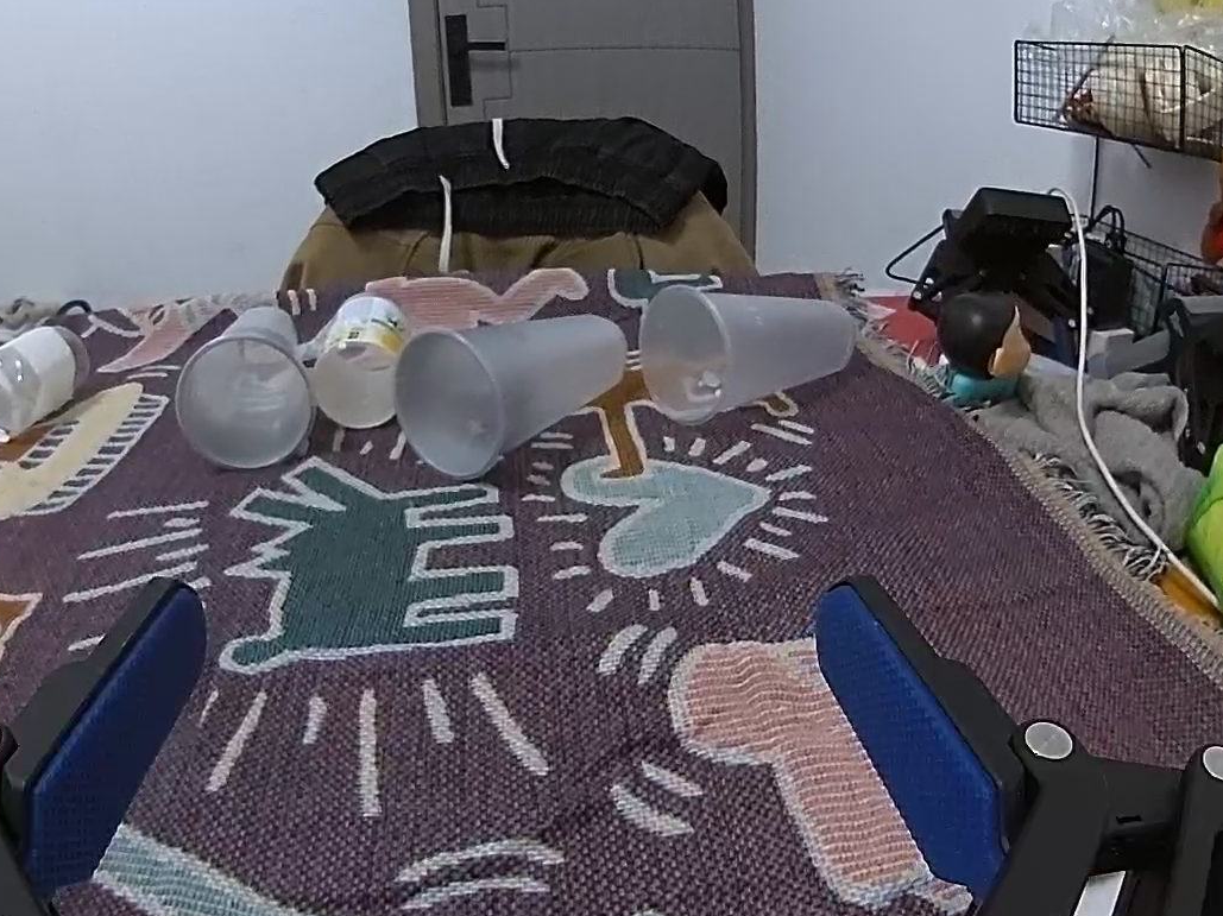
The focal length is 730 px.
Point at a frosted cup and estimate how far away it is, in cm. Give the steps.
Position in the image: (474, 395)
Edge pixels: (505, 324), (519, 445)
Size in pixels = √((519 − 505)² + (445 − 324)²) = 122 px
Real size ≈ 6.8 cm
Depth = focal length × real size / size in pixels = 730 × 6.8 / 122 = 40.7 cm
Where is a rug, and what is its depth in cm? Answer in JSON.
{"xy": [508, 749], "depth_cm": 23.3}
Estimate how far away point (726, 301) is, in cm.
42.5
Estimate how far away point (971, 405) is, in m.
0.42
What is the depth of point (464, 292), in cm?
64.8
